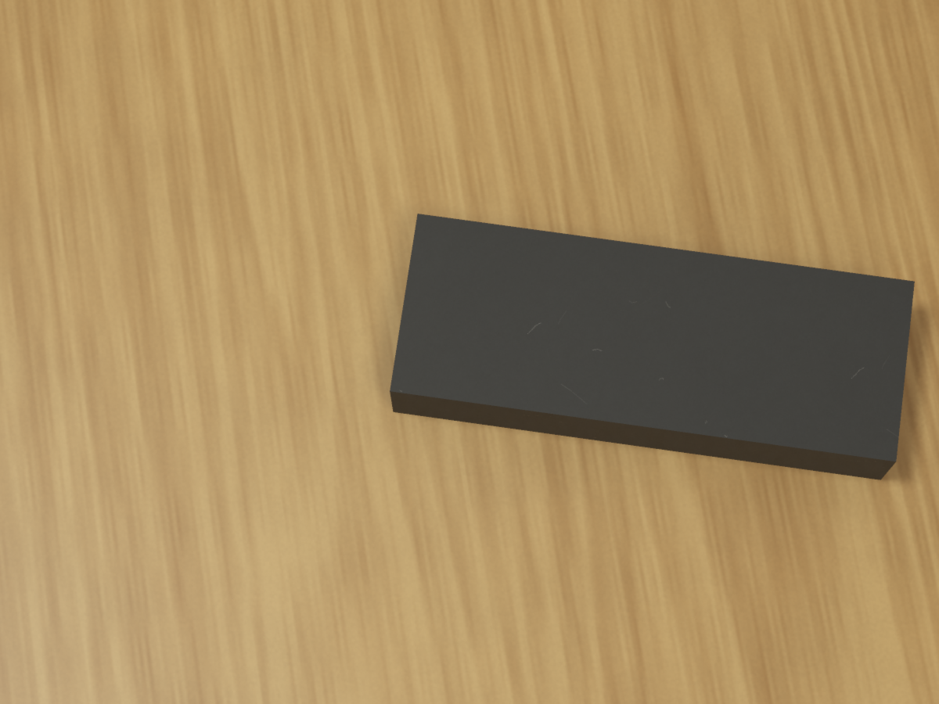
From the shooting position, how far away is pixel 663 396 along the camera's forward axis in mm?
438

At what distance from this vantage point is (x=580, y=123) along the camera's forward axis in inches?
18.49

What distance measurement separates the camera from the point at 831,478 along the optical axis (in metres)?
0.452

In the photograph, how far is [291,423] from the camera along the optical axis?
455 millimetres

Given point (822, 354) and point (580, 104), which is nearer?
point (822, 354)

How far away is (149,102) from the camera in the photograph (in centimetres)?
47.1

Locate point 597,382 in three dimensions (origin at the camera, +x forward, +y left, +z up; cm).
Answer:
(43.9, -2.3, -0.6)

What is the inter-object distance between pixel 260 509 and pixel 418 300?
50 millimetres

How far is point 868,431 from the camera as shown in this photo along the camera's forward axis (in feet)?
1.432

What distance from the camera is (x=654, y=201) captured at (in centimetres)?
46.6

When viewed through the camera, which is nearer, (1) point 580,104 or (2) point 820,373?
(2) point 820,373

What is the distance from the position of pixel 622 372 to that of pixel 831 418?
0.128 ft

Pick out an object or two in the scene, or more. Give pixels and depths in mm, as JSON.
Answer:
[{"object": "block", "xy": [653, 346], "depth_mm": 440}]

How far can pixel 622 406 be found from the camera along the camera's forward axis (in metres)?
0.438

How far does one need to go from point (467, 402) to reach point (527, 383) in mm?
11

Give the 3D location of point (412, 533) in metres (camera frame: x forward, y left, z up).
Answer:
(0.450, 0.011, -0.034)

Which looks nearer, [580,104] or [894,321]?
[894,321]

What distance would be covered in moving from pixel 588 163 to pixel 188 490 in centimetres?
10.0
